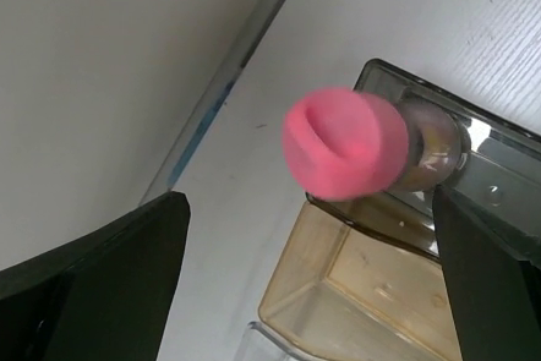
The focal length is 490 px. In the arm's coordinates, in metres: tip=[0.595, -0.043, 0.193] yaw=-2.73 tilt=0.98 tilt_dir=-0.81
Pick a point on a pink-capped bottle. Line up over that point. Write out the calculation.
Pink-capped bottle: pixel (353, 145)
Where the gripper would land: (346, 192)
Error right in the picture ≈ 0.006 m
Error up in the picture ≈ 0.016 m
Picture right, in the arm's axes = (cos(yaw), sin(yaw)) = (cos(-2.73), sin(-2.73)) = (-0.916, -0.400)
Picture up, in the arm's axes = (-sin(yaw), cos(yaw)) = (0.400, -0.916)
Move = error right × picture right + error up × picture up = 0.006 × (-0.916, -0.400) + 0.016 × (0.400, -0.916) = (0.001, -0.017) m
Target = tip + move = (0.595, -0.043) + (0.001, -0.017) = (0.596, -0.060) m
Length of the move = √(0.001² + (-0.017)²) = 0.017 m
Already lined up (within 0.02 m)? 0.017 < 0.02, so yes
